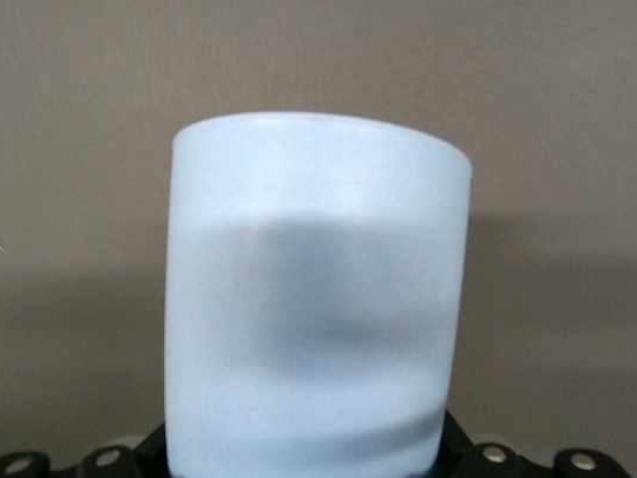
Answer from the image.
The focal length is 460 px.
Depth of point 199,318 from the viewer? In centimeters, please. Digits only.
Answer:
8.9
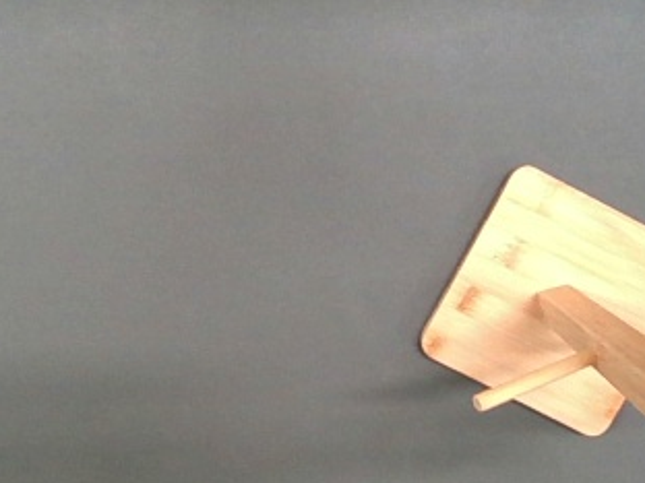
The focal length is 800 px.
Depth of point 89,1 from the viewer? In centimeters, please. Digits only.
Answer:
58.8
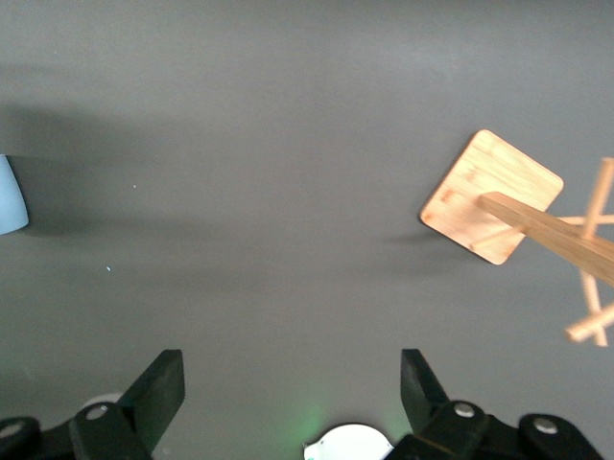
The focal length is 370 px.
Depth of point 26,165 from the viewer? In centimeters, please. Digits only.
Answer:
56.5
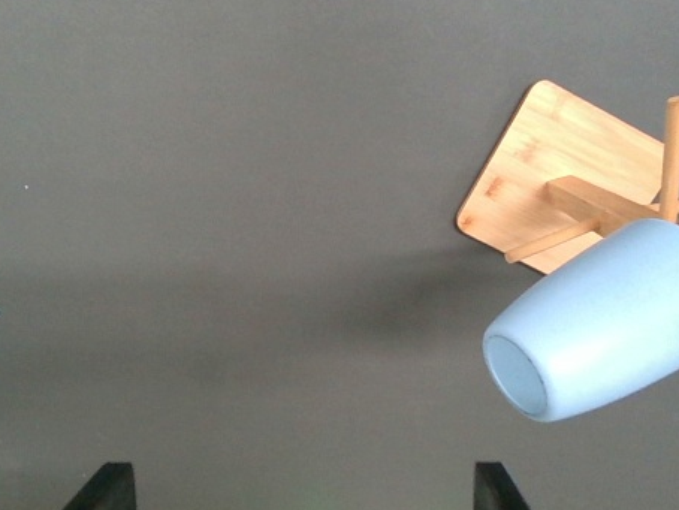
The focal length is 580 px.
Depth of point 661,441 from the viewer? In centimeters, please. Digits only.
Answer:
64.5
